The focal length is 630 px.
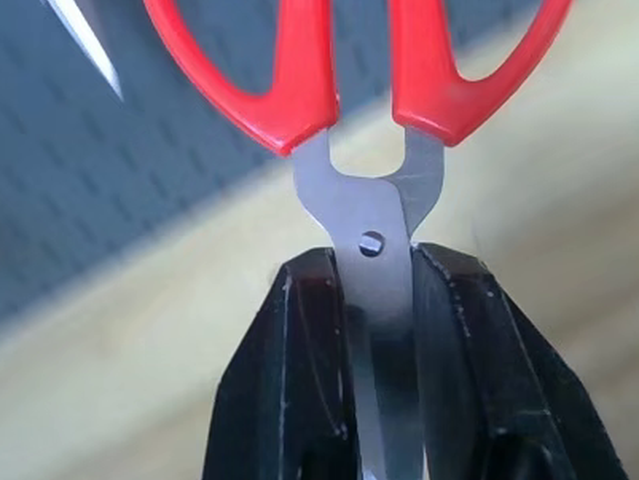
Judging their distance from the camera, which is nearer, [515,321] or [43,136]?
[515,321]

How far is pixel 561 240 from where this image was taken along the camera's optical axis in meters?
0.241

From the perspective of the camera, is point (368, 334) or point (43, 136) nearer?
point (368, 334)

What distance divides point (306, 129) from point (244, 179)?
9.26 inches

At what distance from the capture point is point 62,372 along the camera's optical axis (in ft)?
1.155

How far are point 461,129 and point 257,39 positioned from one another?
18.6 cm

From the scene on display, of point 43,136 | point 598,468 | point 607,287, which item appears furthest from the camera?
point 43,136

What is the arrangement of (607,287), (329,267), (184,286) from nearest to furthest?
(329,267)
(607,287)
(184,286)

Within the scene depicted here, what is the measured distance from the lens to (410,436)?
9.5cm

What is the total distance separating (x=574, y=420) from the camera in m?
0.068

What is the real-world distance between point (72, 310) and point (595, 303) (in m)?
0.287

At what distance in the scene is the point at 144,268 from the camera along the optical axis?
0.360 m

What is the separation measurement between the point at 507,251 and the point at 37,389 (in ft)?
0.878

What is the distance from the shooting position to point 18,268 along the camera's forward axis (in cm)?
35.0

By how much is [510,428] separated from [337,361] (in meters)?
0.020

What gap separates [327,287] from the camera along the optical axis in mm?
85

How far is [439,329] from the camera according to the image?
8.4 centimetres

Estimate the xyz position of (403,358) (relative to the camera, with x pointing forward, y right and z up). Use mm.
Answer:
(95, 13, -18)

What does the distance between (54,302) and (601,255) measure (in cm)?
30.1

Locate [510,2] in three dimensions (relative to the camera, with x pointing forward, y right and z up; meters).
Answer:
(0.277, 0.086, 0.107)

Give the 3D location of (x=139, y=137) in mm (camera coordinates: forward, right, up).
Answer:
(297, -85, 49)

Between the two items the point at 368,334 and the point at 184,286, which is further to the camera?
the point at 184,286

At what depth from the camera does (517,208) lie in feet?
0.843
